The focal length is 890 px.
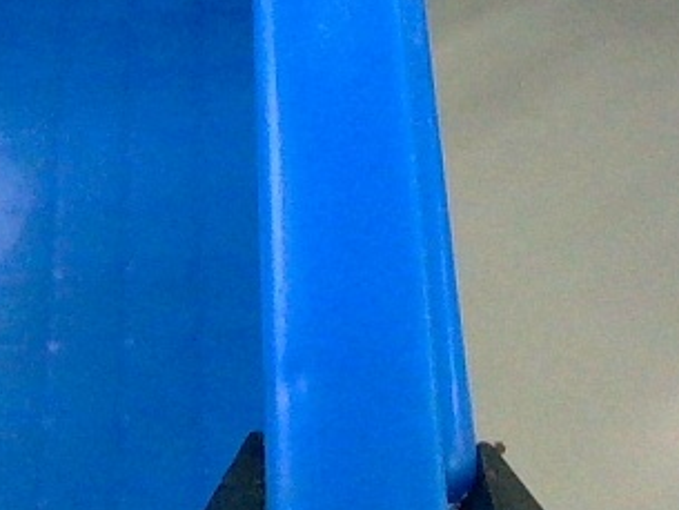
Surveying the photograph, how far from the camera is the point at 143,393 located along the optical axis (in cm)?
23.3

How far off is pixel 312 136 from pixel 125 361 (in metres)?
0.166

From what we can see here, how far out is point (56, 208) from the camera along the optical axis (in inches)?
9.89

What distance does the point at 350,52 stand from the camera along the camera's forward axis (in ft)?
0.289

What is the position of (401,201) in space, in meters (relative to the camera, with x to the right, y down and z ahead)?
(0.006, -0.005, 0.082)

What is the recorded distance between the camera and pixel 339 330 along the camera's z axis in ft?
0.258

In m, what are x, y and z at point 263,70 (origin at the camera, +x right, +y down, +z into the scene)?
(-0.008, -0.018, 0.088)

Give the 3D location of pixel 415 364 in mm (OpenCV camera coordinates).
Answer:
(6, 10, 79)

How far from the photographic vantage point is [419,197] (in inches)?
3.26

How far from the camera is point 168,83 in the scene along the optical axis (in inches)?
10.36

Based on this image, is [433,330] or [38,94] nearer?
[433,330]

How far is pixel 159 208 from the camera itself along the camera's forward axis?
25.0 cm

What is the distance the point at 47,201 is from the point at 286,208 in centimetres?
18.8

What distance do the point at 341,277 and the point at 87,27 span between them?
216mm

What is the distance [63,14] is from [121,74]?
0.096ft

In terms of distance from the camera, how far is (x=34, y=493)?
224 millimetres

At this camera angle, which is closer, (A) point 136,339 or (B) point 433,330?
(B) point 433,330

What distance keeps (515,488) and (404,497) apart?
1.4 centimetres

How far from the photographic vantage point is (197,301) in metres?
0.241
